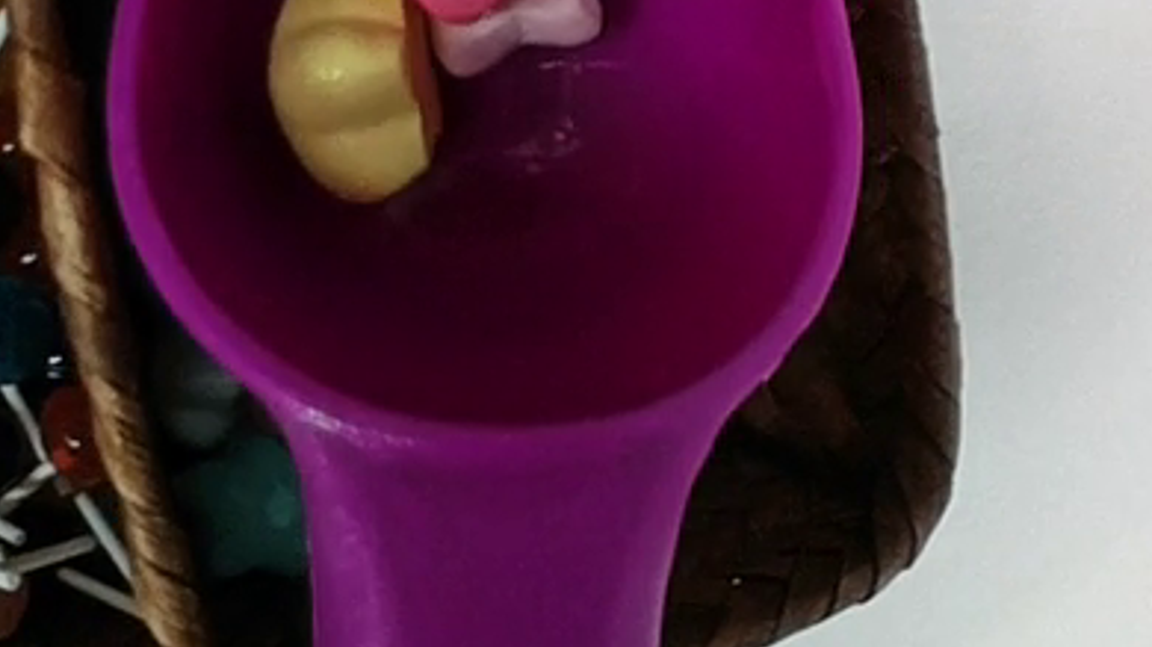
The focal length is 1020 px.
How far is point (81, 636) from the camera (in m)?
0.136
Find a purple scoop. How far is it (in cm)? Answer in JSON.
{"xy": [509, 264], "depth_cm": 9.3}
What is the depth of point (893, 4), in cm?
10.6
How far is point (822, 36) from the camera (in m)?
0.079
